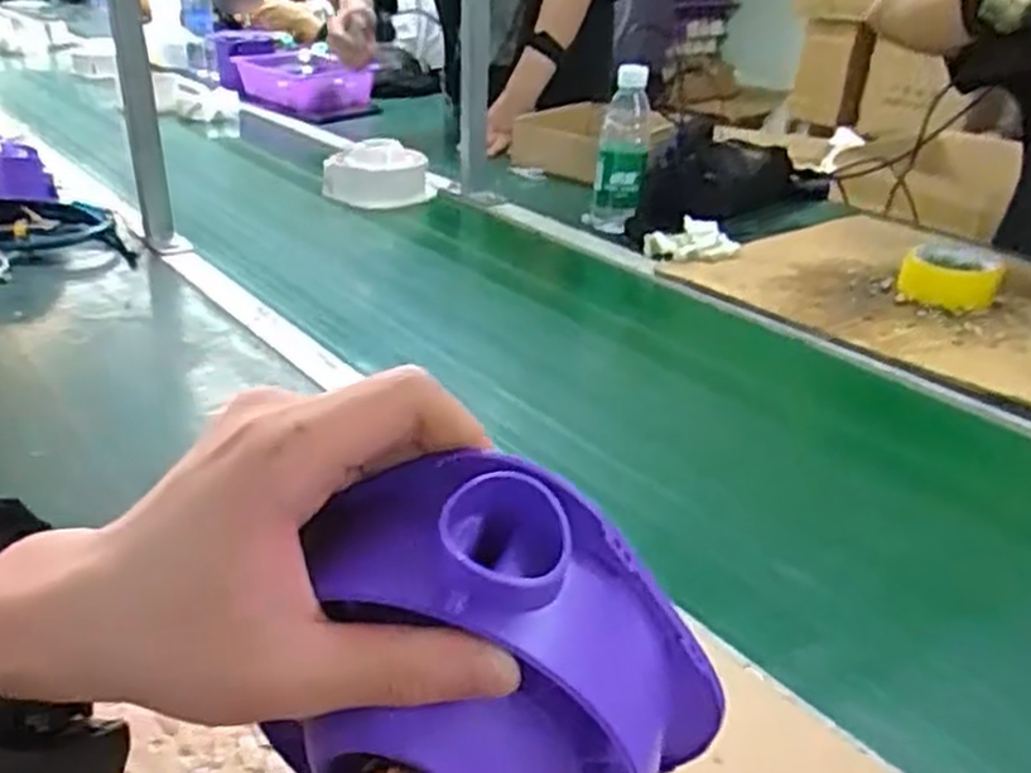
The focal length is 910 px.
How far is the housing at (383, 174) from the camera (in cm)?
128.2
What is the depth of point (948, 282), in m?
0.952
